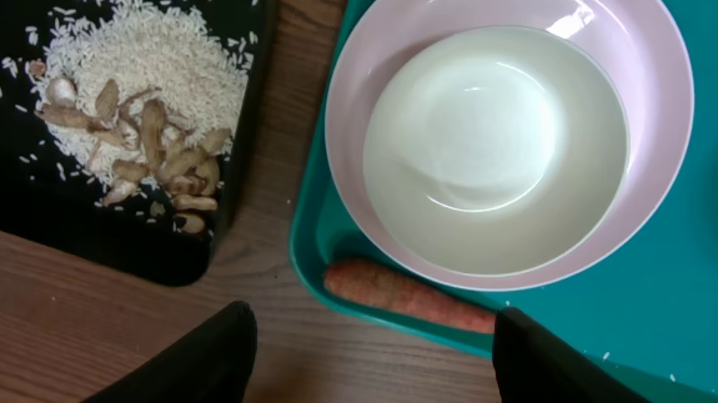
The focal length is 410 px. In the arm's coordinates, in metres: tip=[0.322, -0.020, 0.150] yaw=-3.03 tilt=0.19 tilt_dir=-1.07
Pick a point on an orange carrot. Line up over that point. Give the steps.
Orange carrot: at (405, 301)
Spot straight below the gripper: (391, 179)
Offset right in the picture ~ 0.009 m
Offset up in the picture ~ -0.079 m
Picture right, in the arm's axes = (cos(yaw), sin(yaw)) = (cos(-3.03), sin(-3.03)) = (-0.994, -0.111)
Picture up, in the arm's axes = (-sin(yaw), cos(yaw)) = (0.111, -0.994)
Move = offset right * picture right + offset up * picture up = 0.009 * (-0.994, -0.111) + (-0.079) * (0.111, -0.994) = (-0.018, 0.078) m
Target = tip + move = (0.322, -0.020) + (-0.018, 0.078) = (0.304, 0.058) m
Distance to move = sqrt((-0.018)**2 + 0.078**2) = 0.080 m
Lined up already (within 0.02 m)? 0.080 >= 0.02, so no
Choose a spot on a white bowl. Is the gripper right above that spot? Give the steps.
White bowl: at (500, 141)
Spot straight below the gripper: (391, 179)
Offset right in the picture ~ 0.059 m
Offset up in the picture ~ 0.017 m
Picture right, in the arm's axes = (cos(yaw), sin(yaw)) = (cos(-3.03), sin(-3.03)) = (-0.994, -0.111)
Picture up, in the arm's axes = (-sin(yaw), cos(yaw)) = (0.111, -0.994)
Move = offset right * picture right + offset up * picture up = 0.059 * (-0.994, -0.111) + 0.017 * (0.111, -0.994) = (-0.057, -0.023) m
Target = tip + move = (0.322, -0.020) + (-0.057, -0.023) = (0.265, -0.043) m
Distance to move = sqrt((-0.057)**2 + (-0.023)**2) = 0.061 m
Lined up (within 0.02 m)? 0.061 >= 0.02, so no
